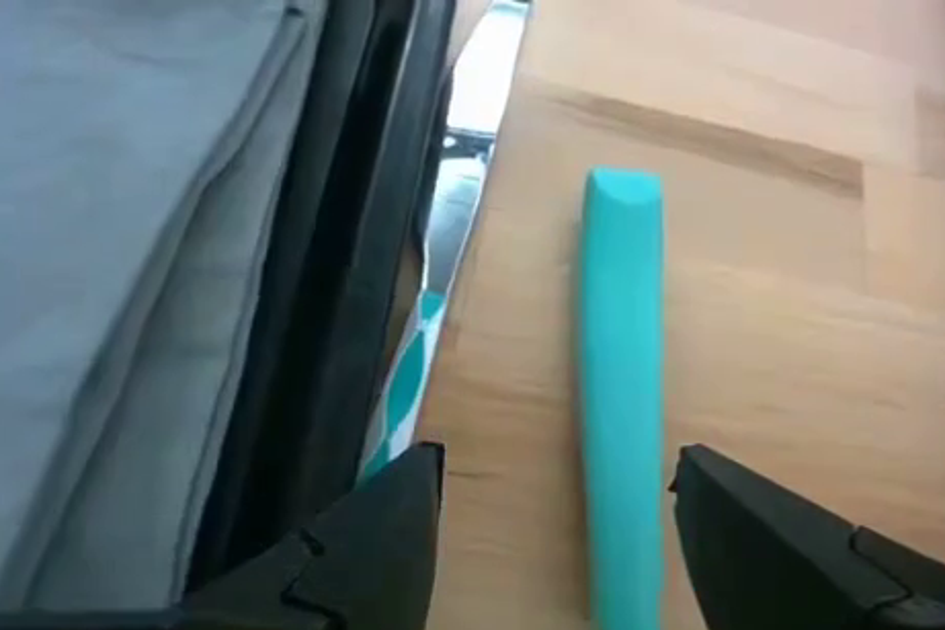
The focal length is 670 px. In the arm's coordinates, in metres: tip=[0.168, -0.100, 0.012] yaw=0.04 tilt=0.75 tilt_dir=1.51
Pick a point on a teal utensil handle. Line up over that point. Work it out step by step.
Teal utensil handle: pixel (618, 411)
Going straight down, the gripper lands at: (545, 513)
Error right in the picture ≈ 0.014 m
Error up in the picture ≈ 0.019 m
Picture right, in the arm's axes = (cos(yaw), sin(yaw)) = (cos(0.04), sin(0.04)) = (0.999, 0.040)
Picture up, in the arm's axes = (-sin(yaw), cos(yaw)) = (-0.040, 0.999)
Move = error right × picture right + error up × picture up = 0.014 × (0.999, 0.040) + 0.019 × (-0.040, 0.999) = (0.013, 0.020) m
New position = tip + move = (0.168, -0.100) + (0.013, 0.020) = (0.181, -0.080) m
Distance to move = √(0.013² + 0.020²) = 0.024 m
Already lined up (within 0.02 m)? 0.024 ≥ 0.02, so no
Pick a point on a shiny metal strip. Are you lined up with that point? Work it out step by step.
Shiny metal strip: pixel (472, 103)
Going straight down, the gripper lands at: (545, 513)
Error right in the picture ≈ -0.018 m
Error up in the picture ≈ 0.104 m
Picture right, in the arm's axes = (cos(yaw), sin(yaw)) = (cos(0.04), sin(0.04)) = (0.999, 0.040)
Picture up, in the arm's axes = (-sin(yaw), cos(yaw)) = (-0.040, 0.999)
Move = error right × picture right + error up × picture up = -0.018 × (0.999, 0.040) + 0.104 × (-0.040, 0.999) = (-0.022, 0.103) m
New position = tip + move = (0.168, -0.100) + (-0.022, 0.103) = (0.146, 0.003) m
Distance to move = √((-0.022)² + 0.103²) = 0.105 m
Lined up (within 0.02 m)? 0.105 ≥ 0.02, so no
